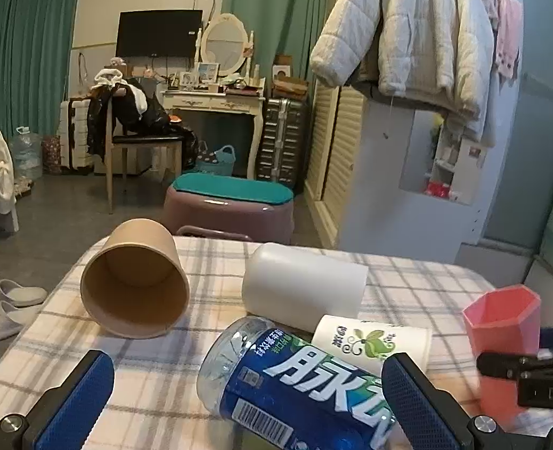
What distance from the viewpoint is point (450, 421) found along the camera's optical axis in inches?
2.54

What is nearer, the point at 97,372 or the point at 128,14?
the point at 97,372

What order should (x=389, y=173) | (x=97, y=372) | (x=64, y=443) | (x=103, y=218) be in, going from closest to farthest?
(x=64, y=443) → (x=97, y=372) → (x=389, y=173) → (x=103, y=218)

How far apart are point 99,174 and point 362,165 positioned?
2.143m

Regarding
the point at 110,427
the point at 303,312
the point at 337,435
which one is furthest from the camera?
the point at 303,312

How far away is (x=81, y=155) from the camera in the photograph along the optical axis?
230.7 cm

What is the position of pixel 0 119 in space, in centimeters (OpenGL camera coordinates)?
(-284.8, 123.5, -243.0)

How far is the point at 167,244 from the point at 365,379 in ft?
0.618

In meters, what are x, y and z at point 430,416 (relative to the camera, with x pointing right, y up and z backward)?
(0.043, -0.049, -0.070)

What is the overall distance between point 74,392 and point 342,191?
1394mm

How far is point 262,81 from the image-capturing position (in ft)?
7.773

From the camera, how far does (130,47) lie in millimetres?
2312

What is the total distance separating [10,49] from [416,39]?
364.5 cm

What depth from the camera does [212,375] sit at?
16.5 cm

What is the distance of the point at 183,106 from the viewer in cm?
220.4

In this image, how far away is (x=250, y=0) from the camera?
2251 millimetres

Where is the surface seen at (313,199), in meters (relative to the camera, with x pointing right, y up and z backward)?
(0.239, 0.164, -2.110)

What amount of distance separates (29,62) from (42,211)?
2.030 m

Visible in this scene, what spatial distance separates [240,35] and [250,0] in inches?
14.27

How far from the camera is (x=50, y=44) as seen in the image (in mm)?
2276

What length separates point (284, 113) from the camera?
7.253 feet

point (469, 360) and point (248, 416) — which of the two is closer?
point (248, 416)

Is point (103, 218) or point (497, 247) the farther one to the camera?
point (103, 218)
